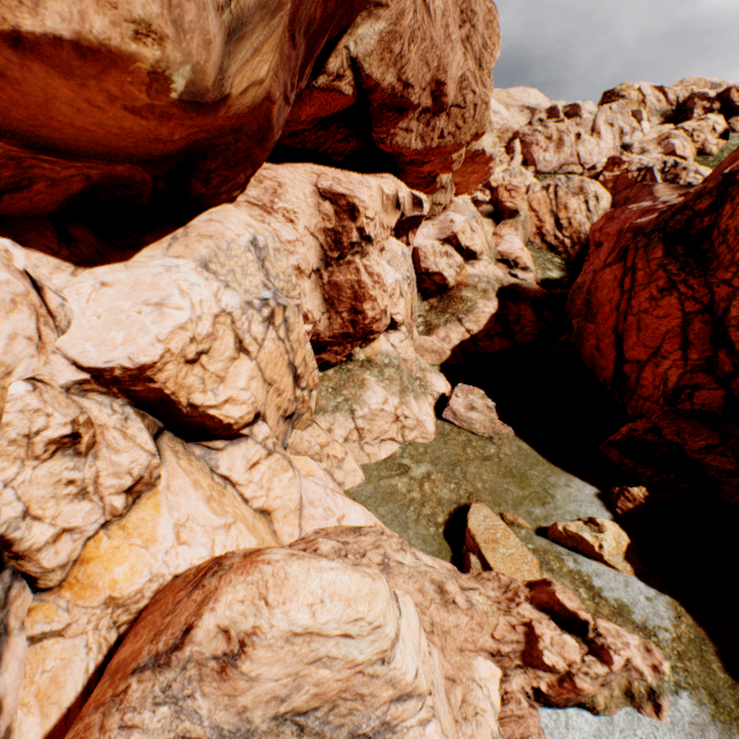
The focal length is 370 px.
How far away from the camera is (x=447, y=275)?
90.9 ft

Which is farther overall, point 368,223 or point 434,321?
point 434,321

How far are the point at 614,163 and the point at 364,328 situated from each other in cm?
4641

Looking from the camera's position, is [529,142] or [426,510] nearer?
[426,510]

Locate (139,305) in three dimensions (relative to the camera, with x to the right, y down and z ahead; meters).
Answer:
(-4.69, -1.30, 7.52)

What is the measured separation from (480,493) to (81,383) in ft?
43.5

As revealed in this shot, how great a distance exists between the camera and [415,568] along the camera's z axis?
9164 millimetres

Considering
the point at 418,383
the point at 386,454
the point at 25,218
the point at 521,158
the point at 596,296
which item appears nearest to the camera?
the point at 25,218

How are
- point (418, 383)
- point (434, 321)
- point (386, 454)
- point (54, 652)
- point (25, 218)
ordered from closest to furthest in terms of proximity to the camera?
point (54, 652)
point (25, 218)
point (386, 454)
point (418, 383)
point (434, 321)

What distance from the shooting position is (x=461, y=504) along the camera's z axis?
14125mm

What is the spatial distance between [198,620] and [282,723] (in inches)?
72.5

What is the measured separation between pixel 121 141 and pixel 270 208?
558cm

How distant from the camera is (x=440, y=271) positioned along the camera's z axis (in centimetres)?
2756

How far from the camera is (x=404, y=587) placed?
8680 mm

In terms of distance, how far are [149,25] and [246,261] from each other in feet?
15.9

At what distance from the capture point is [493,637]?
347 inches

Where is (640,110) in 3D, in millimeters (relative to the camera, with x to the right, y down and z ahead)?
(40740, -39002, 55594)

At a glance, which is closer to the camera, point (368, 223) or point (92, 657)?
point (92, 657)

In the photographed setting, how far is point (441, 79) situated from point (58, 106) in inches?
695

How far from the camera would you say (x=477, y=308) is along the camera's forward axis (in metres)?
25.6

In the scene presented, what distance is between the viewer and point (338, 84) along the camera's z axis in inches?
603

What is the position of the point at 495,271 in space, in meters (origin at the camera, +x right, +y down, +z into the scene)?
(10.22, -7.88, 29.86)

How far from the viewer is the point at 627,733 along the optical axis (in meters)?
8.31
